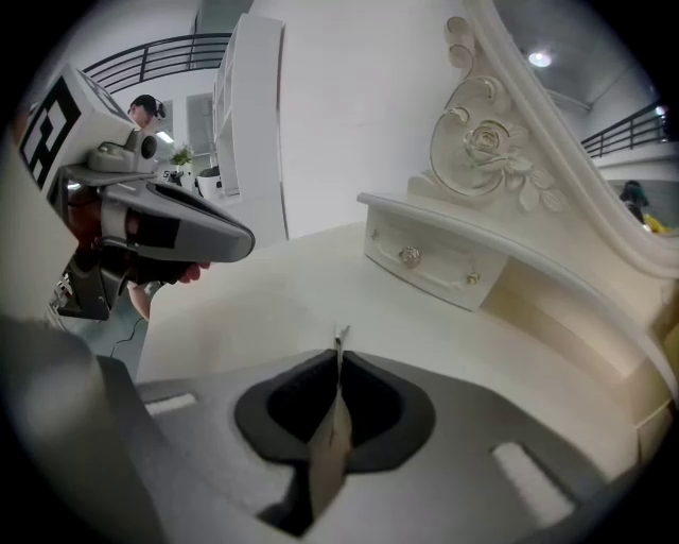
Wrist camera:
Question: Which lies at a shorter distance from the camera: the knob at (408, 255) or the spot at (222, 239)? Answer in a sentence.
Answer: Between the knob at (408, 255) and the spot at (222, 239), the lens is nearest to the spot at (222, 239).

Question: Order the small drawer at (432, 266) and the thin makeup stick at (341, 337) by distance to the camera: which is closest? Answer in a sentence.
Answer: Between the small drawer at (432, 266) and the thin makeup stick at (341, 337), the one closer to the camera is the thin makeup stick.

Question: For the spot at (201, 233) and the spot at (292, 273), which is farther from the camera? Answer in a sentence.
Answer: Depth comparison of the spot at (201, 233) and the spot at (292, 273): the farther is the spot at (292, 273).

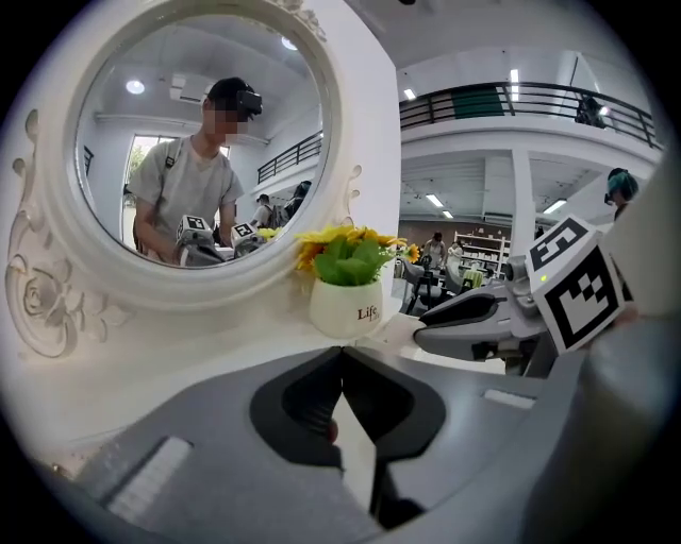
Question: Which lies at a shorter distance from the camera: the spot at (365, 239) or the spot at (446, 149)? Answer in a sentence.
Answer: Between the spot at (365, 239) and the spot at (446, 149), the lens is nearest to the spot at (365, 239).

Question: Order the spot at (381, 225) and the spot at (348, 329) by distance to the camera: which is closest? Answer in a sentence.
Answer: Between the spot at (381, 225) and the spot at (348, 329), the one closer to the camera is the spot at (348, 329).

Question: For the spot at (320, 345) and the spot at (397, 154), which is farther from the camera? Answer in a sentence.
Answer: Depth comparison of the spot at (320, 345) and the spot at (397, 154): the farther is the spot at (397, 154).

